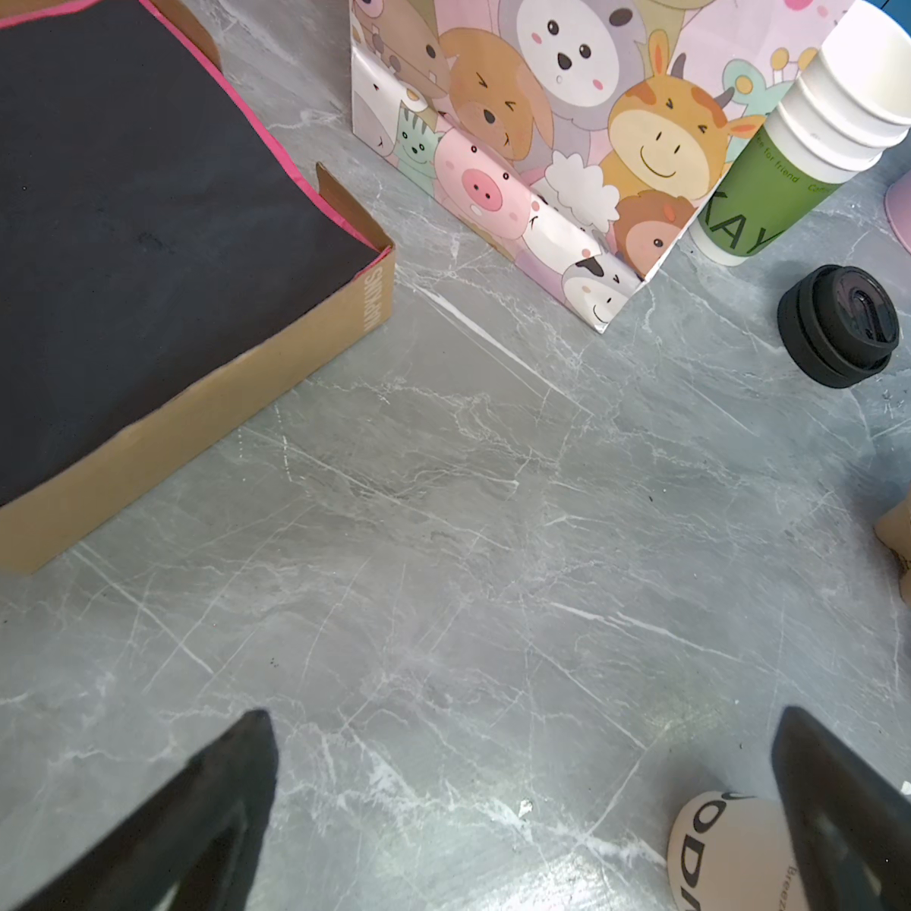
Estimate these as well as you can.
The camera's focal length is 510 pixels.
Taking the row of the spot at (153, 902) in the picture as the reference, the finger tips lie above it.
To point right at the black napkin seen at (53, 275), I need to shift 20.3 cm left and 5.1 cm up.
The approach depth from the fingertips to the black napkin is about 16.3 cm.
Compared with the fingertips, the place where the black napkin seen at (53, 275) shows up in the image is higher.
